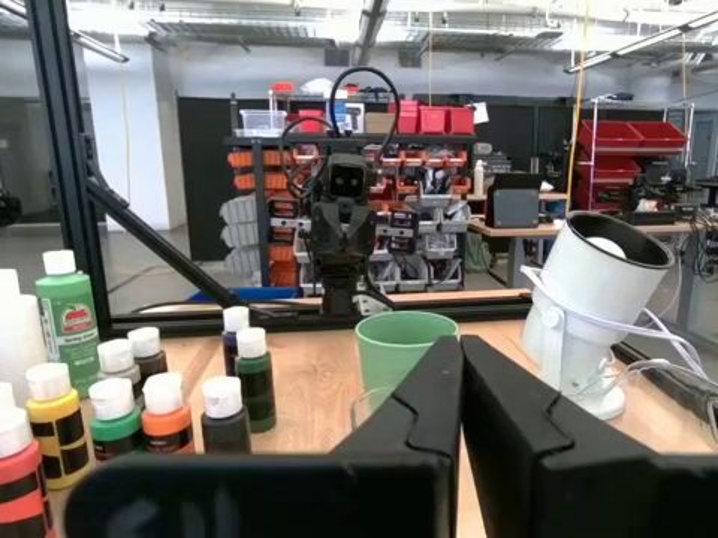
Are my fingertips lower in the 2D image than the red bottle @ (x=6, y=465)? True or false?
False
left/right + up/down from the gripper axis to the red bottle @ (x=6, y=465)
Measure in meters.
Left: 0.265 m, then down: 0.167 m
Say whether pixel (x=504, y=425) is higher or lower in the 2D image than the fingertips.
Lower
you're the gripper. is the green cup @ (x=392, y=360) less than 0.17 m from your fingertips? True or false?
False
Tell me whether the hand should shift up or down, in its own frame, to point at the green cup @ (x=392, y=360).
Down
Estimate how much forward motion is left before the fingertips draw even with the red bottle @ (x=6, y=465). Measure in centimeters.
~14.5 cm
